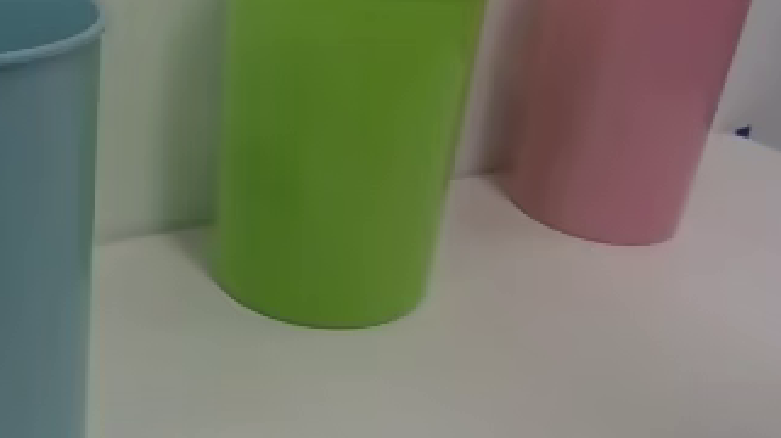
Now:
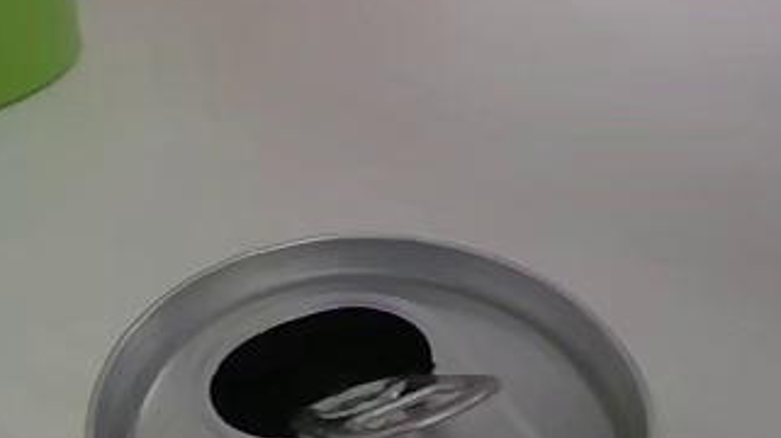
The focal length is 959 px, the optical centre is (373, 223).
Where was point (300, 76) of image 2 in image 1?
[559, 344]
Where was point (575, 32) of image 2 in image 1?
[743, 354]
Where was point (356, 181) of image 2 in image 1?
[586, 427]
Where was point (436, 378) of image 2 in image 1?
out of view
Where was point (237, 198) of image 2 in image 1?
[517, 420]
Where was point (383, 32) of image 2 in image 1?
[615, 323]
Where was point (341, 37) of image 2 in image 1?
[588, 321]
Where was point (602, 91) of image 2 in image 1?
[750, 403]
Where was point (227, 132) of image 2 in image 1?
[513, 374]
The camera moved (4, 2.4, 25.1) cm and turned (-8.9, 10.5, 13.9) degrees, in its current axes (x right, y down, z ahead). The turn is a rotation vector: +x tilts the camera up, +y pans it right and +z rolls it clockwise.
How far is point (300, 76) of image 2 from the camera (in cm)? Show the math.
In image 1: (559, 344)
Lens distortion: small
Without the rotation = (559, 344) rotated by (8.9, -10.5, -13.9) degrees = (387, 169)
Parallax in y = 169 - 76 = 93 px
Pixels from centre = 169 - 223 = -54 px
Depth = (focal length * move down - pixels from centre * move ahead) / parallax = (959 * 2.4 - (-54) * 25.1) / 93 = (2301.6 - (-1355.4)) / 93 = 3657 / 93 = 39.3 cm
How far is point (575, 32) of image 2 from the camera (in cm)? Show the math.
In image 1: (743, 354)
Lens distortion: small
Without the rotation = (743, 354) rotated by (8.9, -10.5, -13.9) degrees = (555, 135)
Parallax in y = 135 - 32 = 103 px
Pixels from centre = 135 - 223 = -88 px
Depth = (focal length * move down - pixels from centre * move ahead) / parallax = (959 * 2.4 - (-88) * 25.1) / 103 = (2301.6 - (-2208.8)) / 103 = 4510.4 / 103 = 43.8 cm
